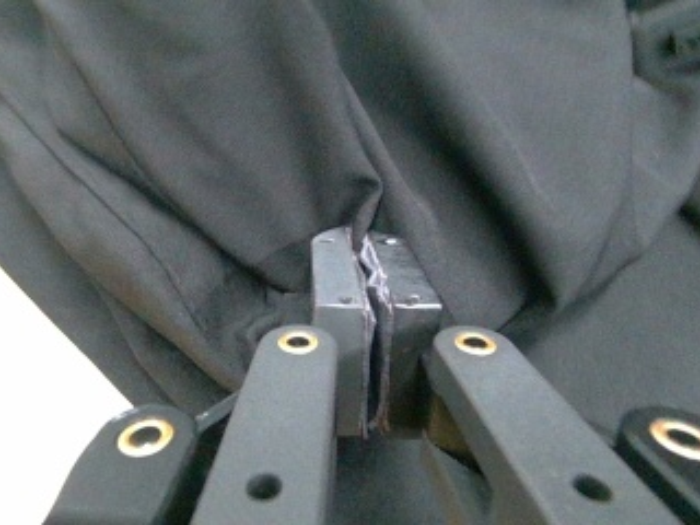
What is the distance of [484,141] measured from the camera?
12.3 cm

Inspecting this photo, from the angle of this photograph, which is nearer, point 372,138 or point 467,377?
point 467,377

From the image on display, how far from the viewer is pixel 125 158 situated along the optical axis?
0.112 meters

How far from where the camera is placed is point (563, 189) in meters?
0.142

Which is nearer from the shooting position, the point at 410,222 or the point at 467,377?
the point at 467,377

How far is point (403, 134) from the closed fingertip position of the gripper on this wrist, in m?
0.043

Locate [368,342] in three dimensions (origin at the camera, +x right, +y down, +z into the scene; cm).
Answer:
(0.3, 1.3, 7.9)

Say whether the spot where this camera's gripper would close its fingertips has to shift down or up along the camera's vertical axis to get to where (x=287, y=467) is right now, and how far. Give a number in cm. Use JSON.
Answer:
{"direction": "down", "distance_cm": 2.0}

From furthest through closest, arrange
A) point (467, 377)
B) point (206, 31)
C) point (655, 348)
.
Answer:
point (655, 348)
point (206, 31)
point (467, 377)

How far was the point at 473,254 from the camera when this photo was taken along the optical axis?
0.136 m

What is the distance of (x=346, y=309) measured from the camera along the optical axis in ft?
0.255

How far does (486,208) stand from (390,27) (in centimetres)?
5.3

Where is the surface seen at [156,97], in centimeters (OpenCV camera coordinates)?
(-4.5, -3.8, 10.7)

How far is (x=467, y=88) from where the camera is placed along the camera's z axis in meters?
0.120

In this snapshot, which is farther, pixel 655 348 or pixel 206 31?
pixel 655 348

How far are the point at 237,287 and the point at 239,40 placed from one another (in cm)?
5.8

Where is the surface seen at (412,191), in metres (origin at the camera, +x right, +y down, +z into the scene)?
(0.016, -0.019, 0.129)

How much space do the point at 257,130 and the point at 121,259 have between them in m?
0.043

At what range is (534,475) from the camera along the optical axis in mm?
51

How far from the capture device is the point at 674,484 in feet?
0.168

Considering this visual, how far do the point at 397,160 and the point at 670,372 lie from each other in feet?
0.368

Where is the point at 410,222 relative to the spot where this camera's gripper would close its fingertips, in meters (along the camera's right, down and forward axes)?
(0.015, -0.012, 0.011)

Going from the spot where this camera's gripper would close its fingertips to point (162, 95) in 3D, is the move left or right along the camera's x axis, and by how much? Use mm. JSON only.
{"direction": "left", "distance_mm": 43}

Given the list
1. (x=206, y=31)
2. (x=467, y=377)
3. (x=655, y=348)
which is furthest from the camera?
(x=655, y=348)

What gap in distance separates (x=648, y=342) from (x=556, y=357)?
1.35 inches

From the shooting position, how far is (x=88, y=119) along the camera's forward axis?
0.369ft
